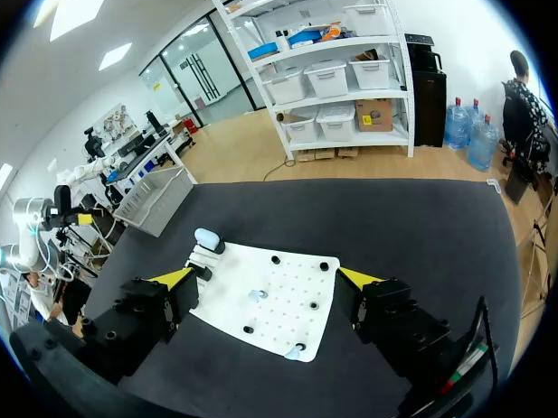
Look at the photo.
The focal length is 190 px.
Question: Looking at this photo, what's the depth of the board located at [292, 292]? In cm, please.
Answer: The camera is 26.1 cm from the board located at [292, 292].

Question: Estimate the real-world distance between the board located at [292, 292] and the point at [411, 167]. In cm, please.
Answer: Best guess: 151.9 cm.

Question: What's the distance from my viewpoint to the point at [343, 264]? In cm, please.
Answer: I'd estimate 26.7 cm.

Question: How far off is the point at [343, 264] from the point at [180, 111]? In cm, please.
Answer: They're about 513.8 cm apart.

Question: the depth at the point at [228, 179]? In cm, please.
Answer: Maybe 203.2 cm.

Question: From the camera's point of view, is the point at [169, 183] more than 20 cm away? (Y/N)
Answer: Y

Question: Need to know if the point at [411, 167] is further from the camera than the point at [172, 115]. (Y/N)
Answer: N

